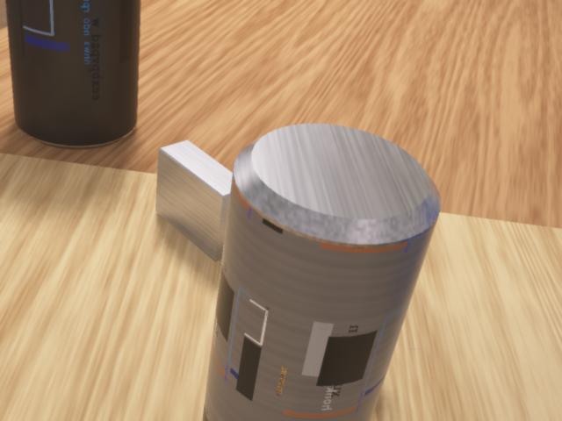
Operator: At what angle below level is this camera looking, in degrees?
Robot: 34
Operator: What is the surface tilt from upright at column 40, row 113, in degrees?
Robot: 0
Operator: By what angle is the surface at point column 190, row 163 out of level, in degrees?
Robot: 0
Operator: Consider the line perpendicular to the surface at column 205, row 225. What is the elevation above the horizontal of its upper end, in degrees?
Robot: 0
